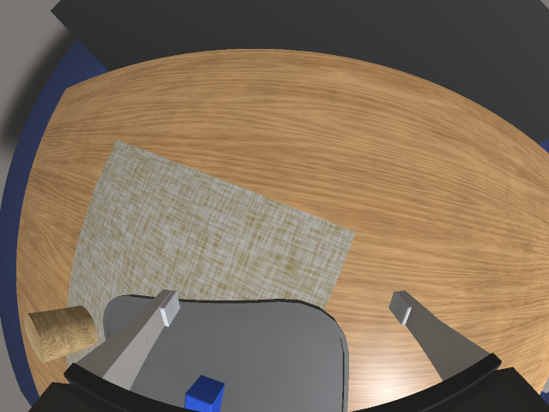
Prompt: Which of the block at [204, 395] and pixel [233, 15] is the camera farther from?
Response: Pixel [233, 15].

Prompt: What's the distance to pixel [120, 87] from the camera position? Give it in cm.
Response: About 22.7 cm.

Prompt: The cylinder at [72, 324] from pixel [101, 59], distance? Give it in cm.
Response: About 60.0 cm.

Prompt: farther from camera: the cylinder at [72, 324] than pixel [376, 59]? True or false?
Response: False.

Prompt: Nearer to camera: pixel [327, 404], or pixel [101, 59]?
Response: Pixel [327, 404].

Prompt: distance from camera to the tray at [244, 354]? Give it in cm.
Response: About 14.4 cm.

